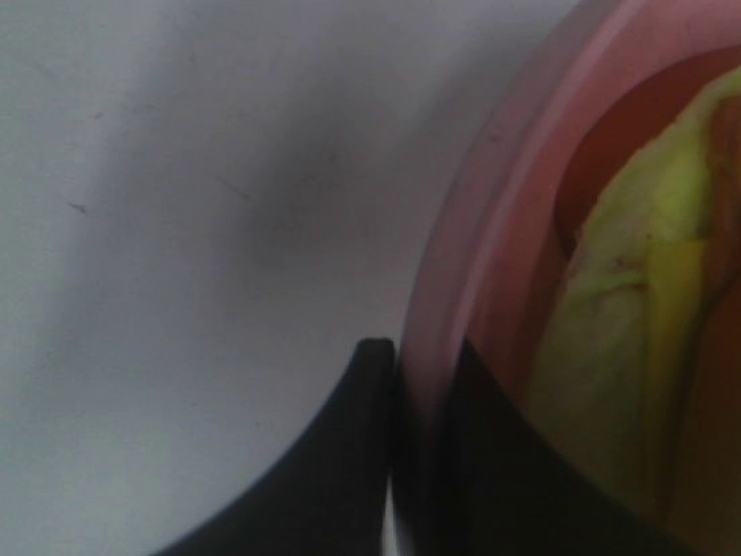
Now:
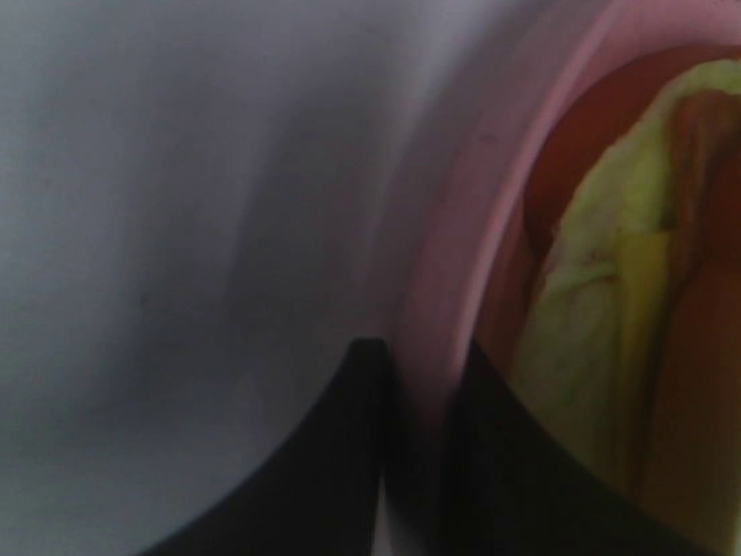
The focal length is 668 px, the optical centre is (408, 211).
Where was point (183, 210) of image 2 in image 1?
[354, 115]
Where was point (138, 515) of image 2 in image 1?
[300, 287]
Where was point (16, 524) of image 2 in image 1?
[239, 270]
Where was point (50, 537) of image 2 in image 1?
[253, 284]
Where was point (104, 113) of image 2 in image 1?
[324, 50]
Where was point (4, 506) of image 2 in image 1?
[235, 257]
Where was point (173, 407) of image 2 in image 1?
[329, 230]
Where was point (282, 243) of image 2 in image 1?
[404, 150]
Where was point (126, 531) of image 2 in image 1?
[292, 295]
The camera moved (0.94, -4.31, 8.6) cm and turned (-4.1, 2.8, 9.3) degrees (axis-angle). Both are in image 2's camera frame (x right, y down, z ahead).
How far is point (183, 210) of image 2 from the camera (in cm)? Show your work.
Same point in image 1: (354, 115)
Lens distortion: small
With the camera's turn undone = (354, 115) rotated by (4.1, -2.8, -9.3) degrees = (301, 78)
Parallax in y = 78 − 210 = -132 px
Pixels from centre = 78 − 211 = -133 px
Depth = (focal length × move down − pixels from centre × move ahead) ÷ parallax = (668 × (-4.31) − (-133) × 8.6) ÷ (-132) = (-2879.08 − (-1143.8)) ÷ (-132) = -1735.28 ÷ (-132) = 13.1 cm
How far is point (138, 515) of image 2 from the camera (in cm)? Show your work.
Same point in image 1: (300, 287)
Lens distortion: small
With the camera's turn undone = (300, 287) rotated by (4.1, -2.8, -9.3) degrees = (277, 259)
Parallax in y = 259 − 515 = -256 px
Pixels from centre = 259 − 211 = 48 px
Depth = (focal length × move down − pixels from centre × move ahead) ÷ parallax = (668 × (-4.31) − 48 × 8.6) ÷ (-256) = (-2879.08 − 412.8) ÷ (-256) = -3291.88 ÷ (-256) = 12.9 cm
